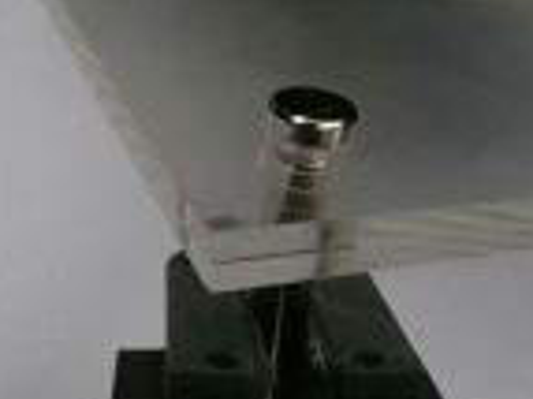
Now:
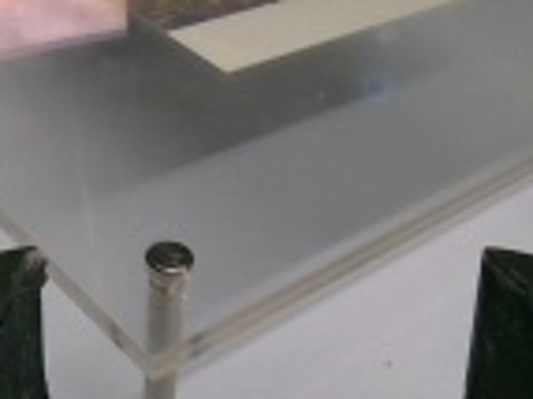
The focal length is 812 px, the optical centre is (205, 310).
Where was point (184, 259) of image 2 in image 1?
moved
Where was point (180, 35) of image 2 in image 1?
moved
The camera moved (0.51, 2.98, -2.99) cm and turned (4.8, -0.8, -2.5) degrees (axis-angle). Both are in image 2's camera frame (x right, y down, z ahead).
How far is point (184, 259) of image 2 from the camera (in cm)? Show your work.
Same point in image 1: it moved, so can't triangulate
Depth by eye ≈ 13.1 cm
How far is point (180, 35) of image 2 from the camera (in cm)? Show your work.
Same point in image 1: it moved, so can't triangulate
Depth by eye ≈ 20.2 cm
